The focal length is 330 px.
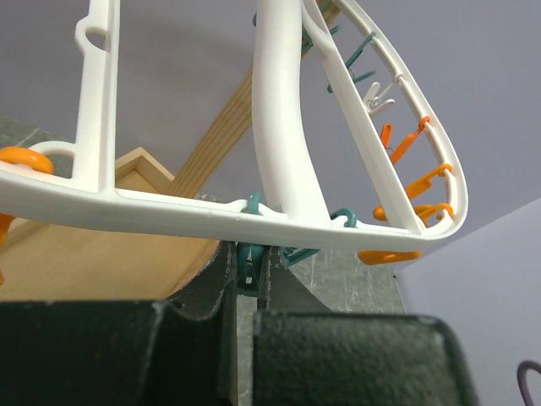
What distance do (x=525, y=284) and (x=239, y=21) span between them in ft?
2.851

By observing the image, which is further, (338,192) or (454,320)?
(454,320)

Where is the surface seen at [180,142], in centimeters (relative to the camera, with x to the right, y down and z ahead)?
(-17.0, -12.0, 63.2)

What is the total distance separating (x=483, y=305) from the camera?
852 mm

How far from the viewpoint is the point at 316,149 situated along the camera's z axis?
67.7 centimetres

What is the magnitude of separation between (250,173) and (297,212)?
58.6 cm

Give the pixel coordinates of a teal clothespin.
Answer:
(246,274)

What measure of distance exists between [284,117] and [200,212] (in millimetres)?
68

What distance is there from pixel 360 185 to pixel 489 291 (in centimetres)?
46.1

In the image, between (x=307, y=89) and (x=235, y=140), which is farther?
(x=307, y=89)

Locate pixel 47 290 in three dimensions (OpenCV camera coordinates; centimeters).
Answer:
(-30.2, 11.6, 44.6)

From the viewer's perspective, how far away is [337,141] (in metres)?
0.663

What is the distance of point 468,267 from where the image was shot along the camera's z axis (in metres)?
0.919

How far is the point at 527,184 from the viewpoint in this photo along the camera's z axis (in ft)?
2.620

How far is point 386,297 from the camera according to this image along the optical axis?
3.117 feet

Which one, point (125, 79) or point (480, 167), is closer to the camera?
point (125, 79)

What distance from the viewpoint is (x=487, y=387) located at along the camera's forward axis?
0.782 meters

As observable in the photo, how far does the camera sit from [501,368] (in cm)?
77.3
